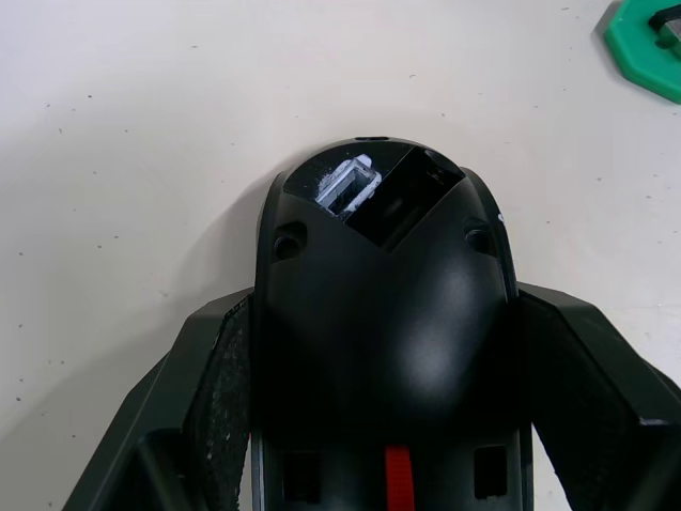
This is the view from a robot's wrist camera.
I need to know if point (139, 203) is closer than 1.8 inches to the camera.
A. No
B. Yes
A.
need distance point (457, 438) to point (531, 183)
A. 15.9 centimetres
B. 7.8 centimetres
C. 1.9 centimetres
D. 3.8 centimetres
B.
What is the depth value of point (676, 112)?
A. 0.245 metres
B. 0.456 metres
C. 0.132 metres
C.
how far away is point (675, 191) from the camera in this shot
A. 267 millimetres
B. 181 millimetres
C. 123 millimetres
C.
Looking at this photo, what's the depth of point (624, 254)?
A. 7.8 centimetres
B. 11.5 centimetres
B.
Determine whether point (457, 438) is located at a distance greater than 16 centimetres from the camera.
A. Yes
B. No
B.
